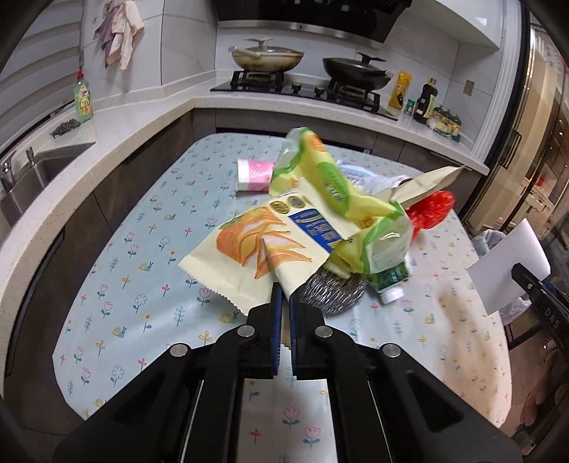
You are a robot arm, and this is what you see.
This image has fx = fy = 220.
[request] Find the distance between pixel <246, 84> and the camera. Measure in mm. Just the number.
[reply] 781
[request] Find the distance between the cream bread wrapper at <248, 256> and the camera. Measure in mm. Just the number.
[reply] 139
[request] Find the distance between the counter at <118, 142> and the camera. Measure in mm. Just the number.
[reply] 345
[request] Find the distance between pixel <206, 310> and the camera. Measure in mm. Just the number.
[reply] 221
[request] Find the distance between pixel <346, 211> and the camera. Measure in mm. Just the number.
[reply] 184
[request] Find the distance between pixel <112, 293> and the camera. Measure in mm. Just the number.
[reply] 209
